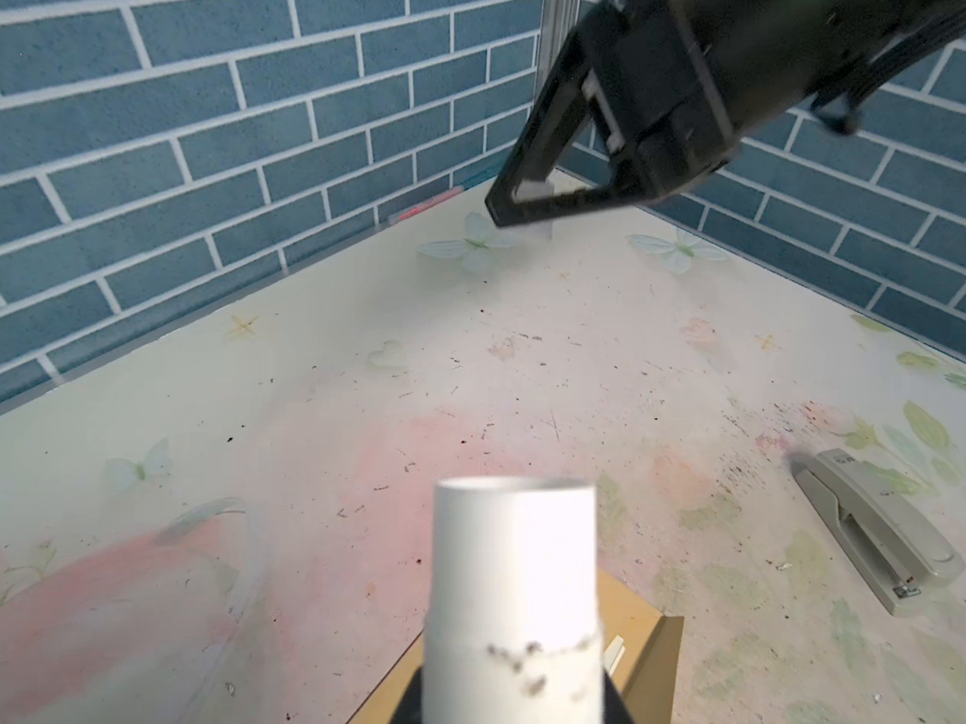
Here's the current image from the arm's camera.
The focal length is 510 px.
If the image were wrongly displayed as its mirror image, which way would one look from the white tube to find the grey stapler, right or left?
left
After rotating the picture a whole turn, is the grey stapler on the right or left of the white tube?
right
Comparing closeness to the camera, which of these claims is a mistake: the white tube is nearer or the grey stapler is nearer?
the grey stapler is nearer
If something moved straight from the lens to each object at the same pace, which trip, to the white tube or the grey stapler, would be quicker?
the white tube
